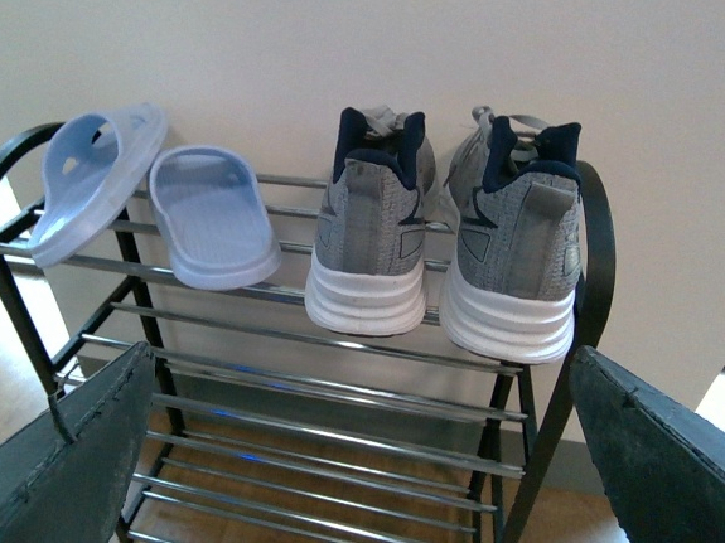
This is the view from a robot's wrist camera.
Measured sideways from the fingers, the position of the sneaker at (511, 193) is 9.4 centimeters to the right.
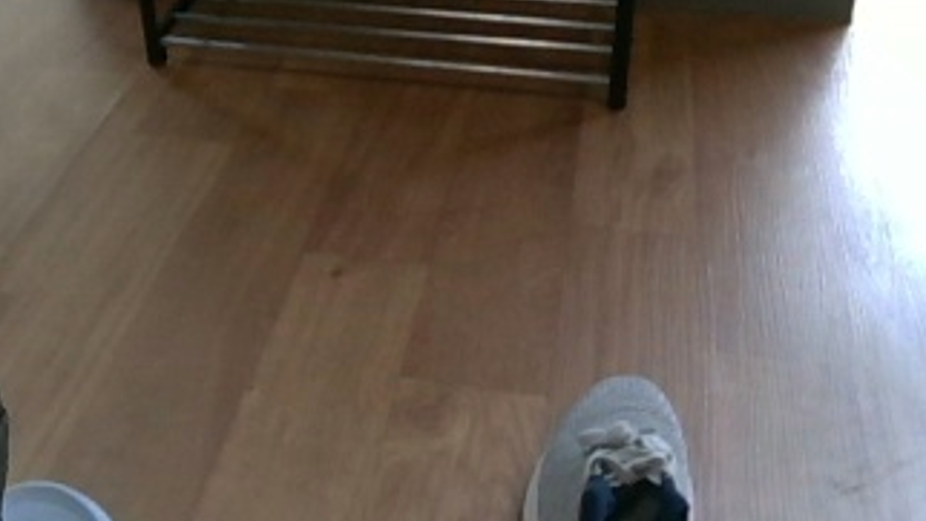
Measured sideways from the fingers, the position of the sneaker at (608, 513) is 9.0 centimeters to the right.
